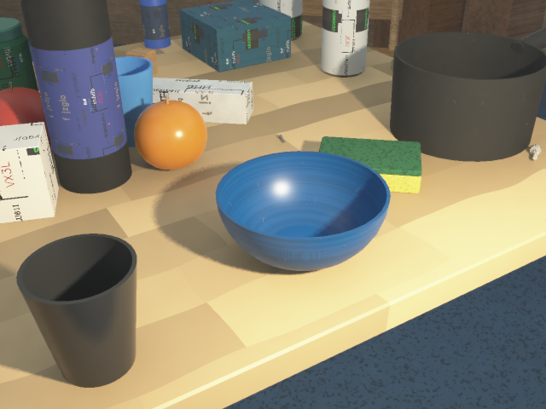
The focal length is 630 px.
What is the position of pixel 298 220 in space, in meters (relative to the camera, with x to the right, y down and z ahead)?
(0.024, 0.015, 0.590)

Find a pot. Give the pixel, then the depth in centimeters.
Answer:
[467,104], 66.1 centimeters

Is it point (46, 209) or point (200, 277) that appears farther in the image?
point (46, 209)

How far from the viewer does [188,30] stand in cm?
100.4

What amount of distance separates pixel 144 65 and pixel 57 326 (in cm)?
42.1

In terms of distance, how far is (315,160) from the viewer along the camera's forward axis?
59.4 cm

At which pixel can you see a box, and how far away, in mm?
(235,34), 936 mm

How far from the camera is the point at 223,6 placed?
3.367 feet

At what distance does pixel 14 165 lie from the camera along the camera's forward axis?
0.575m

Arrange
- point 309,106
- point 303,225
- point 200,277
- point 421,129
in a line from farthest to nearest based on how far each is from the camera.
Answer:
point 309,106, point 421,129, point 303,225, point 200,277

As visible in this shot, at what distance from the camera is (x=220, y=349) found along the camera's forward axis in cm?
45.6

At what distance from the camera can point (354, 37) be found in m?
0.892

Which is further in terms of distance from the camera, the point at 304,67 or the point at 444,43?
the point at 304,67

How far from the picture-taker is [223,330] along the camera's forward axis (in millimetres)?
473

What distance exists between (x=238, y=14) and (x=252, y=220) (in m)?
0.510

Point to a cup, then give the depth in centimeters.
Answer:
(89,324), 38.9 centimeters

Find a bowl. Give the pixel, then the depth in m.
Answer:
[303,208], 0.597 m

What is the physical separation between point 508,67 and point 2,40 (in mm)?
605

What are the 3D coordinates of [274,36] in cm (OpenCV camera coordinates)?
(0.2, -25.9, 97.1)

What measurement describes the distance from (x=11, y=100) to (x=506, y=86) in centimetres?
51.9

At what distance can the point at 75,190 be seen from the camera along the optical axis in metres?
0.648
